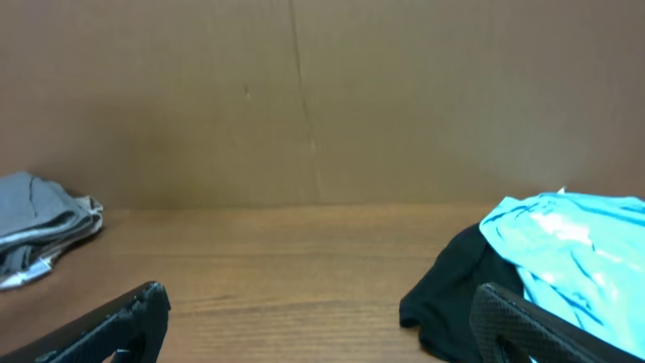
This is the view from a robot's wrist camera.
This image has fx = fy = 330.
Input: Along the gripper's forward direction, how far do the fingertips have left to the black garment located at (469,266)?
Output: 28 centimeters
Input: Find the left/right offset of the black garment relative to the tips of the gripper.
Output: 20 centimeters right
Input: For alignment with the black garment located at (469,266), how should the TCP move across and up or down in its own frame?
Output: 20 centimeters right, 22 centimeters down
